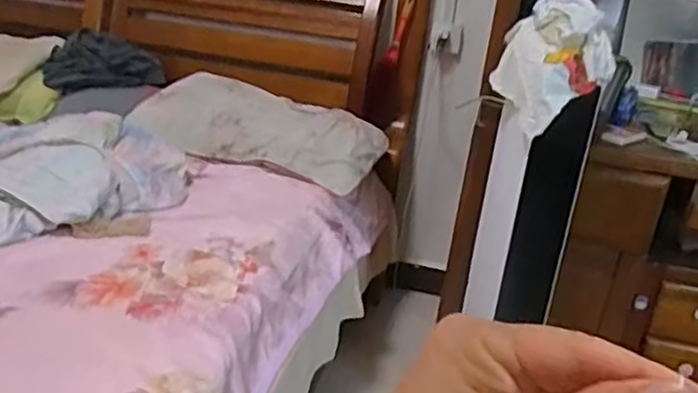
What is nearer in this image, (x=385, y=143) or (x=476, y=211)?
(x=476, y=211)

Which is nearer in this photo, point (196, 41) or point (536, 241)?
point (536, 241)

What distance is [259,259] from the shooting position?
53.76 inches

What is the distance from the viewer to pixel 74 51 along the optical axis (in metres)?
2.024

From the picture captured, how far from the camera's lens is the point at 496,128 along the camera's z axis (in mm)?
1479

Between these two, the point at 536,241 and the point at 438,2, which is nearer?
the point at 536,241

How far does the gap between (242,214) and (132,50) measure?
87.6 centimetres

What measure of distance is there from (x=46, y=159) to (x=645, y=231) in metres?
1.283

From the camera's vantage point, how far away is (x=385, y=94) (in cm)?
205.8

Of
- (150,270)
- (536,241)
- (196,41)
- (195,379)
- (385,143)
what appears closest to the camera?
(195,379)

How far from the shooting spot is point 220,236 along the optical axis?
1.409m

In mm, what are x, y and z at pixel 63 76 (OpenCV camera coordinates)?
(-802, -337, 1974)

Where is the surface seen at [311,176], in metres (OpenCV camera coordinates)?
(-0.092, -0.050, 1.736)

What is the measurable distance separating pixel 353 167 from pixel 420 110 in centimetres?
41.4

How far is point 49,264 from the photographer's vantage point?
124.5 centimetres

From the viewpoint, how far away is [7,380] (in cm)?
94.2

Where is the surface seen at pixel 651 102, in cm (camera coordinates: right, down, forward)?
(75.0, -23.4, 174.2)

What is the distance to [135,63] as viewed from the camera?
210.1 centimetres

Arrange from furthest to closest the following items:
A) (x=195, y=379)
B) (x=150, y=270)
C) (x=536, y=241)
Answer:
(x=536, y=241) → (x=150, y=270) → (x=195, y=379)

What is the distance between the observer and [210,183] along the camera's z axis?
1.653 meters

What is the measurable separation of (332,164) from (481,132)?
1.313 feet

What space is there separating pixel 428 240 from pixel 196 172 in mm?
876

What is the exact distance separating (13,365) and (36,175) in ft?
1.723
